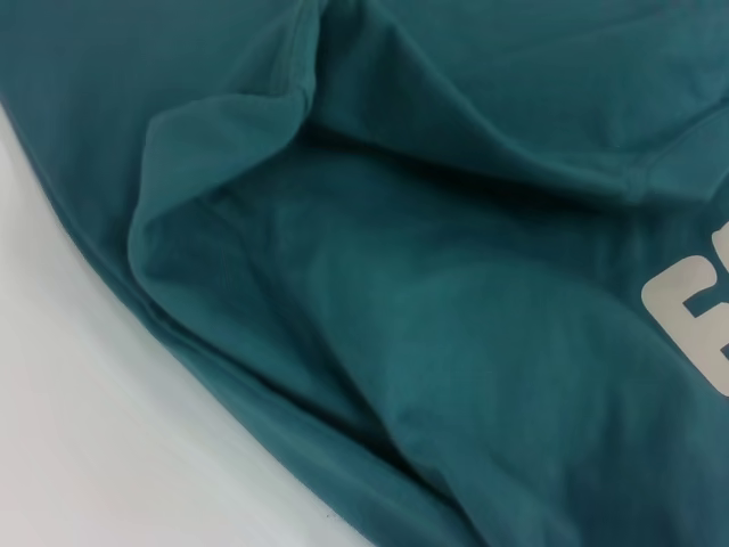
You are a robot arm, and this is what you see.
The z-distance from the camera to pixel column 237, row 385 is 8.4 inches.
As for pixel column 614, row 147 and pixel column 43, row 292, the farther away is pixel column 614, row 147.
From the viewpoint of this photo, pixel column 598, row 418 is 8.6 inches away.
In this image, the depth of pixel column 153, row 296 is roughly 8.5 inches.
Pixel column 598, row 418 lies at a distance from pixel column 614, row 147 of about 4.4 inches.
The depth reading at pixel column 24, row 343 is 8.4 inches.
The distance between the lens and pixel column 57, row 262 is 8.9 inches.
